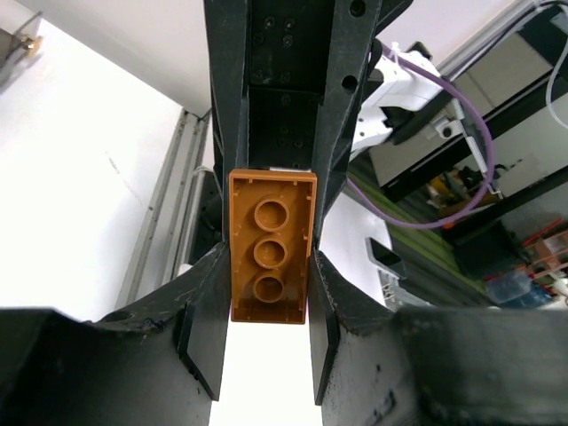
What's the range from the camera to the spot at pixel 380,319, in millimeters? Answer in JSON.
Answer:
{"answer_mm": 73}
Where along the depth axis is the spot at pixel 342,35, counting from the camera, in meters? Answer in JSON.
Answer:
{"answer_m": 0.161}
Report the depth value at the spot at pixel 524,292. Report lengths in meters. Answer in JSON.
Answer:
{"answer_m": 3.834}
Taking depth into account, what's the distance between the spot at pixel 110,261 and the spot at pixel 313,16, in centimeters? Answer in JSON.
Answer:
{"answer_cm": 38.2}
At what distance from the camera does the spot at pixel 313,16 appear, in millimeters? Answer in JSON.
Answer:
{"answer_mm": 171}
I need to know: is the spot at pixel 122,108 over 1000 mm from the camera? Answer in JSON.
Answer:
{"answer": false}
